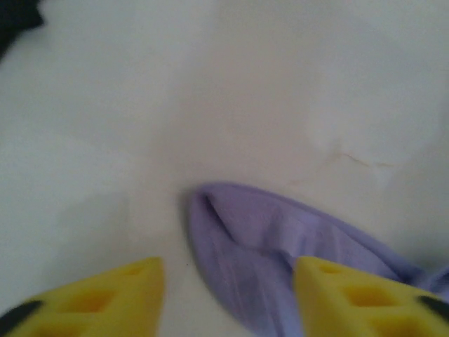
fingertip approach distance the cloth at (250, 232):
6.4 cm
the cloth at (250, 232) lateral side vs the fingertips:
right
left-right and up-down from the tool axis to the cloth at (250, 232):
1.3 cm to the right and 3.5 cm down
